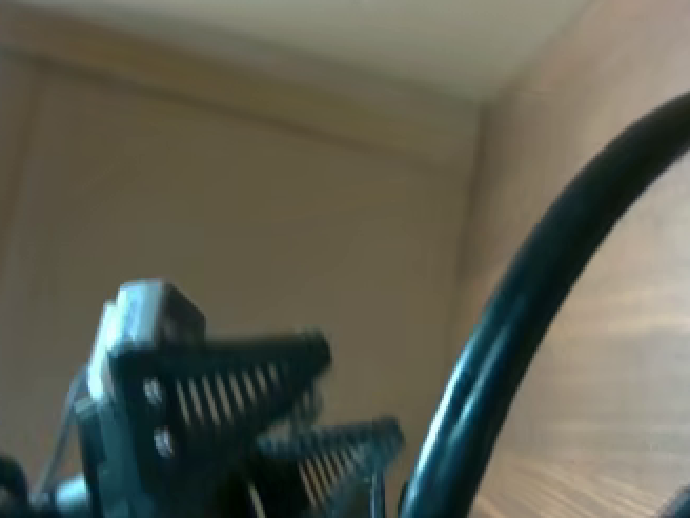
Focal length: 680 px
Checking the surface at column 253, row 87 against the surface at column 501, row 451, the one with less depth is the surface at column 501, row 451.
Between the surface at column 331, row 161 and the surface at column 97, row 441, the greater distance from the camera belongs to the surface at column 331, row 161.
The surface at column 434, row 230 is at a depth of 1009 millimetres.
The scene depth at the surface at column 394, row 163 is 1018 millimetres.
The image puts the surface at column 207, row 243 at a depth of 979 millimetres.
